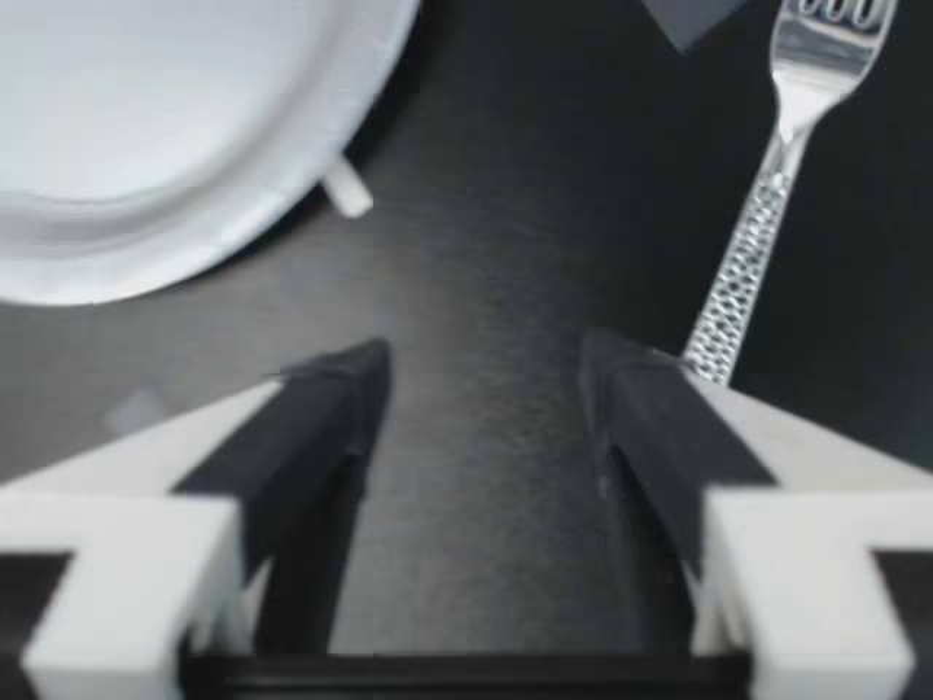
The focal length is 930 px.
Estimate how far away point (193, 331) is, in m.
0.292
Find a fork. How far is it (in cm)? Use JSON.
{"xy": [827, 43], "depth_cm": 23.3}
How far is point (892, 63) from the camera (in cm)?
23.0
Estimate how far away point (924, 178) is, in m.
0.232
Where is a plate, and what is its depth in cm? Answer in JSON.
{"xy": [166, 124], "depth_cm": 27.9}
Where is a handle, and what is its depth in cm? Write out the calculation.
Pixel: (715, 346)
Edge pixels: (729, 244), (769, 259)
Size in the image = sqrt((769 - 729)^2 + (259 - 244)^2) = 43 px
Real size ≈ 1.1 cm
Distance = focal length * real size / size in the image = 930 * 1.1 / 43 = 23.8 cm
